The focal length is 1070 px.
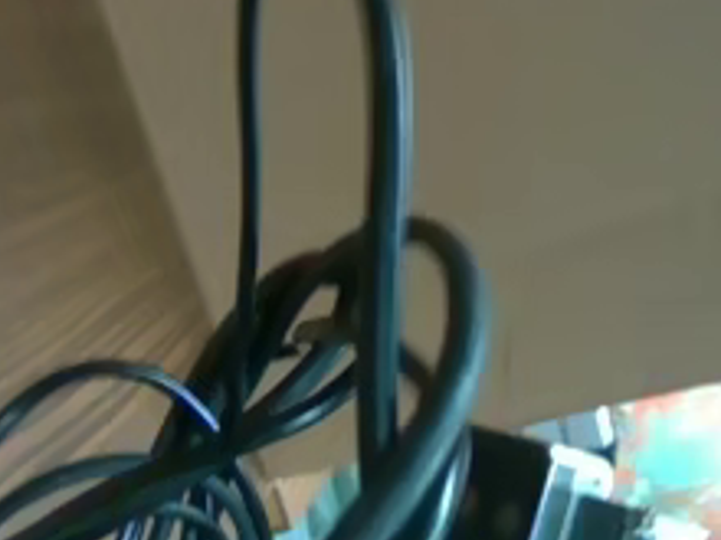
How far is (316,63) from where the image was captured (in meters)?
0.802

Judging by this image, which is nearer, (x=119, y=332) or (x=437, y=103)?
(x=119, y=332)

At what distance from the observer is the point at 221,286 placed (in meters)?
0.868

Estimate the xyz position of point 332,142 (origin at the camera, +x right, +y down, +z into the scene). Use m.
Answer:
(-0.020, -0.096, 0.815)

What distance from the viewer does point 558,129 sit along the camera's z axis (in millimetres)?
773

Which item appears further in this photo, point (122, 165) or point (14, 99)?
point (122, 165)

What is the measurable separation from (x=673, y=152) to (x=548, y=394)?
0.210m

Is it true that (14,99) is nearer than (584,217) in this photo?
Yes

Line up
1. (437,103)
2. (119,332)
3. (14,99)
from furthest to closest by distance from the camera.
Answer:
(437,103)
(119,332)
(14,99)

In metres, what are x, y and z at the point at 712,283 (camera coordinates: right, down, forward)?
(0.261, 0.010, 0.771)

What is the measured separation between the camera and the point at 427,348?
0.843 m

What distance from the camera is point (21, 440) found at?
0.615 meters

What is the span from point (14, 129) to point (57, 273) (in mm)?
93

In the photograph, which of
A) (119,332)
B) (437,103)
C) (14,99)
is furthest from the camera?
(437,103)

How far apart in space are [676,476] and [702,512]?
0.108 metres

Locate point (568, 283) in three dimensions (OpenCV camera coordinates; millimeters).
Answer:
(158, 10, 800)

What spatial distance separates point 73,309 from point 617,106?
40.0cm

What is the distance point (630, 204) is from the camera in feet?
2.539

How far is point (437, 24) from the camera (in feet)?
2.543

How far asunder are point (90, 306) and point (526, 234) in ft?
1.045

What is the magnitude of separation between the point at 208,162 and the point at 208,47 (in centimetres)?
8.7

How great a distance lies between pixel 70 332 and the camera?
2.254ft

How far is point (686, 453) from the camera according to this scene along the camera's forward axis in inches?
94.23
